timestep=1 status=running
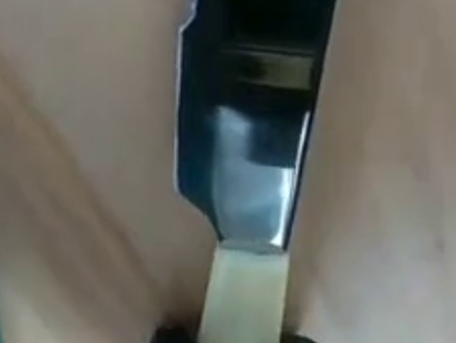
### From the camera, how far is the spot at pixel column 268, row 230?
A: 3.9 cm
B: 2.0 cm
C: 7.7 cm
C

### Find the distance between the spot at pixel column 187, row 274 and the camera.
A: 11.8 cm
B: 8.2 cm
B

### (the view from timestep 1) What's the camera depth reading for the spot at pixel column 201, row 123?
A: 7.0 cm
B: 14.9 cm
A

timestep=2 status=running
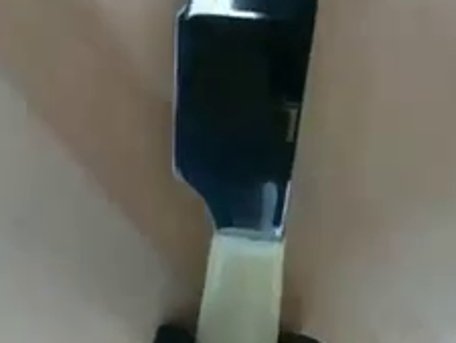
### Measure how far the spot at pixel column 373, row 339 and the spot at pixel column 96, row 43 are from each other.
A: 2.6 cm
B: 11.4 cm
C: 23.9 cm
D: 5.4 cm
D

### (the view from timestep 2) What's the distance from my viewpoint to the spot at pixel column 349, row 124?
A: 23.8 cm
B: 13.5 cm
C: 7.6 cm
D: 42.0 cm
C

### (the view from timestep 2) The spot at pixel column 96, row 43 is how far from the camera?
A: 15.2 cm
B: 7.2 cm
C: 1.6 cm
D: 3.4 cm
B

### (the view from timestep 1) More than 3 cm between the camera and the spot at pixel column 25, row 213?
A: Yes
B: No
A

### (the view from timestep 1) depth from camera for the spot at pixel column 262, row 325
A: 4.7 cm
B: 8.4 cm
B

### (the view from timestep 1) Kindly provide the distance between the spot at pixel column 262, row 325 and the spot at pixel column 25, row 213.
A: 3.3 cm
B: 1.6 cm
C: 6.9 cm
A

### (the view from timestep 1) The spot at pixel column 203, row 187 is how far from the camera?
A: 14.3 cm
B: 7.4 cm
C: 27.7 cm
B

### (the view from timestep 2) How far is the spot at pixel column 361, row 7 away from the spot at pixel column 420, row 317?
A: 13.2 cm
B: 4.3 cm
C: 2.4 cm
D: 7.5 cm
B

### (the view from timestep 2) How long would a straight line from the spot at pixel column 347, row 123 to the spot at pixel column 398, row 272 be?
2.3 cm.

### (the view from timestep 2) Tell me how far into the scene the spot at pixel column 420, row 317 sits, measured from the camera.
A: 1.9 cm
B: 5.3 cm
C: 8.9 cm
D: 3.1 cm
C

